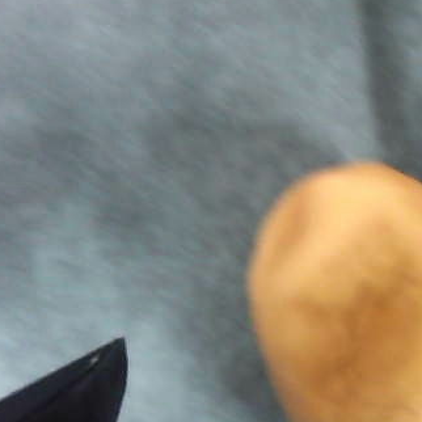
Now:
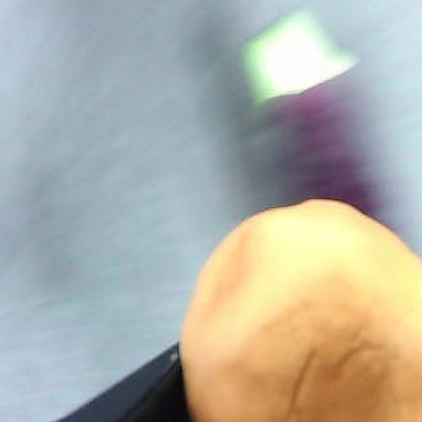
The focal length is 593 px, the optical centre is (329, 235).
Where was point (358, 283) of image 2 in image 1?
moved
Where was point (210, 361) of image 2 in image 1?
moved
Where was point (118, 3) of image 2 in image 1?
out of view
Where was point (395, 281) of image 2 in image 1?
moved
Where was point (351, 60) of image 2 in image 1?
out of view
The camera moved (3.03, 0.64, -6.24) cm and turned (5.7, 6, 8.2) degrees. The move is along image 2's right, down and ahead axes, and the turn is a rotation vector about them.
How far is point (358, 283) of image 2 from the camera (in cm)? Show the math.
Same point in image 1: it moved, so can't triangulate
Depth by eye ≈ 9.7 cm
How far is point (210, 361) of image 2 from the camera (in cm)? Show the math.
Same point in image 1: it moved, so can't triangulate
Depth by eye ≈ 9.7 cm
